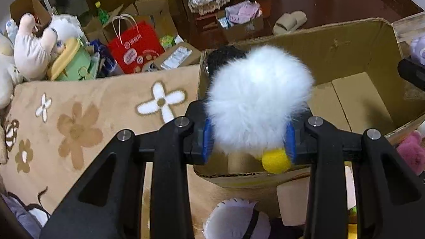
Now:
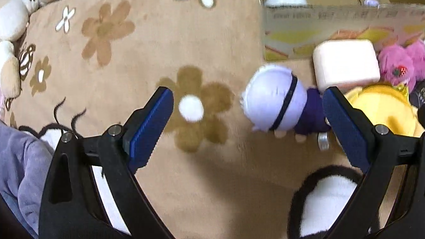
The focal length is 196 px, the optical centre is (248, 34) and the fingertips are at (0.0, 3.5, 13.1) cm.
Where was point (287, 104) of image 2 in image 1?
out of view
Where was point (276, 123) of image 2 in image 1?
out of view
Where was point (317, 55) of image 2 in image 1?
[279, 192]
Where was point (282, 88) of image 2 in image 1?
[238, 232]
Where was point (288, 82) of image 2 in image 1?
[246, 225]
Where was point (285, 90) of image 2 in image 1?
[242, 232]
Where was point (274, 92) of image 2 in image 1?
[229, 235]
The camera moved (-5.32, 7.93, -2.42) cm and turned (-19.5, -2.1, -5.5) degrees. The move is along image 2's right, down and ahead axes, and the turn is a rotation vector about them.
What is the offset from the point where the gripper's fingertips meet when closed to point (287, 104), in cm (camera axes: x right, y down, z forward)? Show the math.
In image 1: out of view, so can't triangulate
Estimated depth ≈ 18.3 cm
Right of the camera ≈ 3.9 cm
Down from the camera ≈ 7.0 cm
Offset = (right, down, depth) - fingertips = (3.9, 7.0, 18.3) - (0.0, 3.5, 13.1) = (3.9, 3.5, 5.2) cm
Between the fingers? no
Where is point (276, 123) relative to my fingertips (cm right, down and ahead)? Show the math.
In image 1: out of view, so can't triangulate
Estimated depth ≈ 18.3 cm
Right of the camera ≈ 2.8 cm
Down from the camera ≈ 9.0 cm
Offset = (right, down, depth) - fingertips = (2.8, 9.0, 18.3) - (0.0, 3.5, 13.1) = (2.8, 5.5, 5.2) cm
Between the fingers? no
